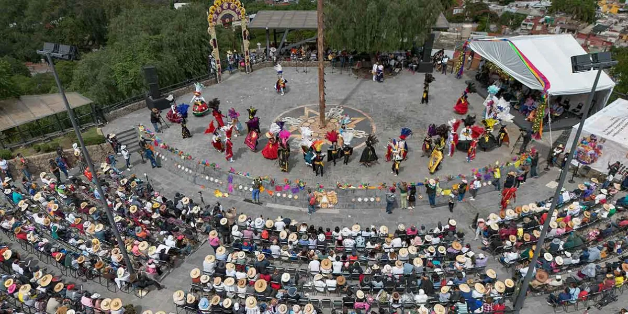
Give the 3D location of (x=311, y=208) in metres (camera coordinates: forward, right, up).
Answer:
(17.89, -0.11, -2.43)

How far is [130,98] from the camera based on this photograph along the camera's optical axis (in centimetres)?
2748

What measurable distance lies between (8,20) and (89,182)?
82051 millimetres

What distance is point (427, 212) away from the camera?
17719mm

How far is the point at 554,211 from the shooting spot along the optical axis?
1542 cm

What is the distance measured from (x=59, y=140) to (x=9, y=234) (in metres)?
7.94

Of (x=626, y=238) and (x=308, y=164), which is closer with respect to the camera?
(x=626, y=238)

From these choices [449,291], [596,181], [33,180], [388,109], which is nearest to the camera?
[449,291]

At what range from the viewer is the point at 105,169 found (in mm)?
19750

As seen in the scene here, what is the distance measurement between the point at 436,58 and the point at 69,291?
29691mm

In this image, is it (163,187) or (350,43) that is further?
(350,43)

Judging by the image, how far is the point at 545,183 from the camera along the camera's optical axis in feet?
63.1

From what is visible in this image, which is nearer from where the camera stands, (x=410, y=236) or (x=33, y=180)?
(x=410, y=236)

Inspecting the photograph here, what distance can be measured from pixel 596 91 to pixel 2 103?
119 feet

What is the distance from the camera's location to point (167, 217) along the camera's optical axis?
16750 mm

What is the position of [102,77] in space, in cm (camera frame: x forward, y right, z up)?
(3156, -1778, 670)

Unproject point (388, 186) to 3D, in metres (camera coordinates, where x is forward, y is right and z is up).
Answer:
(18.80, 3.73, -1.45)

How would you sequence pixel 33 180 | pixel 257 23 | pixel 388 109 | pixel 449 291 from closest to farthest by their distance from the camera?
pixel 449 291 → pixel 33 180 → pixel 388 109 → pixel 257 23

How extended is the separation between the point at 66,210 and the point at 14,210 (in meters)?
2.49

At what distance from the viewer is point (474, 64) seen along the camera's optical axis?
104ft

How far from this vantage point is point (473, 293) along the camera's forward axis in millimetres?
12570

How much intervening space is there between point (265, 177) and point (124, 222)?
689 centimetres

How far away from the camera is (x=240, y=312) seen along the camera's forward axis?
12555 millimetres
